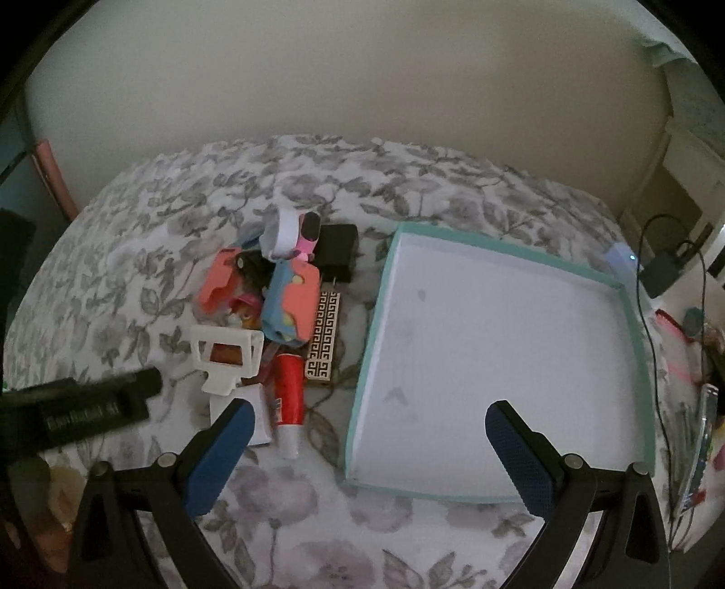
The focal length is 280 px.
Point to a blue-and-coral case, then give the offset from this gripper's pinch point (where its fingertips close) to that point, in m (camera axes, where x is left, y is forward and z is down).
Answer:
(292, 306), offset (0.058, 0.074, -0.046)

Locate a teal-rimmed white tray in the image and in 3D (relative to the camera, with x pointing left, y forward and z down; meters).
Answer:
[379, 317], at (-0.008, 0.210, -0.001)

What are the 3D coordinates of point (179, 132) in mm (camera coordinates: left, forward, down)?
(484, 471, -482)

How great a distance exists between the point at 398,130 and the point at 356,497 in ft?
1.85

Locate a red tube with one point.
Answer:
[290,389]

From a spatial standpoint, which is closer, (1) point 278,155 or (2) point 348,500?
(2) point 348,500

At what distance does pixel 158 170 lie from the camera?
0.44 m

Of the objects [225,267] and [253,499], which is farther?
[225,267]

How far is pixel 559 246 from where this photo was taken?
0.968ft

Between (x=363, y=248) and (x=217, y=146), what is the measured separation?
48.6cm

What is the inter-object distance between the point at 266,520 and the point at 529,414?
0.22m

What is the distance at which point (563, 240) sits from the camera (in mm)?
301

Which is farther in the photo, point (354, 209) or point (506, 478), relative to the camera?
point (354, 209)

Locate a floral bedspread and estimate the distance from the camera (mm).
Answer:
[408,181], 349 mm

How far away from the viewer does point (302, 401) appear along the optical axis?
0.19 meters

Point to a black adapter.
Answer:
(337, 251)

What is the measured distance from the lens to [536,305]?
245 mm

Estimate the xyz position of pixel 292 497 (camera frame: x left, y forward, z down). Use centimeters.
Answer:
(5.3, 16.3, 12.6)

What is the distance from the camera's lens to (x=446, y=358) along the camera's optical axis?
218 millimetres

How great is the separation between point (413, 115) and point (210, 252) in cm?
42.4

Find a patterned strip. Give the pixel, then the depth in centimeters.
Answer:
(323, 337), 21.4 centimeters

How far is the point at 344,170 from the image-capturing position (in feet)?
1.21

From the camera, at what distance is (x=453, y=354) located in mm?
220
